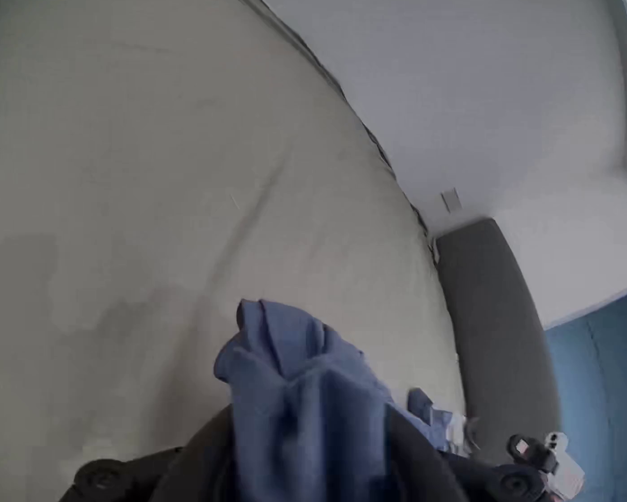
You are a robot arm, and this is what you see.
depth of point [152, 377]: 11.1 centimetres
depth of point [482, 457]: 72.2 centimetres
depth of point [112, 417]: 8.3 centimetres
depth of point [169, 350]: 12.7 centimetres
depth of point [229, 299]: 17.9 centimetres
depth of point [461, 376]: 104.6 centimetres
